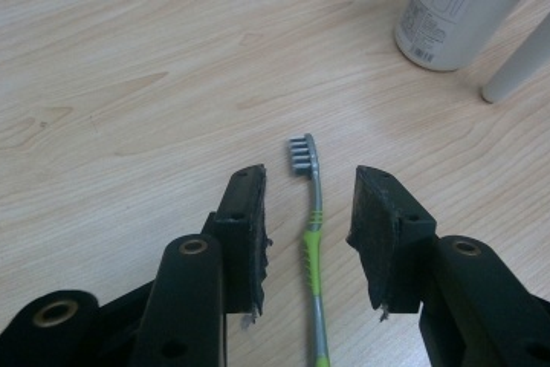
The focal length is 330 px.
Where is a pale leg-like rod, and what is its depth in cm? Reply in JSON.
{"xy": [537, 52], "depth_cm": 21.2}
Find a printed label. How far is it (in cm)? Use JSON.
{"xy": [445, 29], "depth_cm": 23.2}
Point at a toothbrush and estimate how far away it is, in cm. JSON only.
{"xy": [312, 230], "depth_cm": 20.0}
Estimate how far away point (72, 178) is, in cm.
21.7
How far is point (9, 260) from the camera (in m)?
0.194
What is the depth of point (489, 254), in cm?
6.7
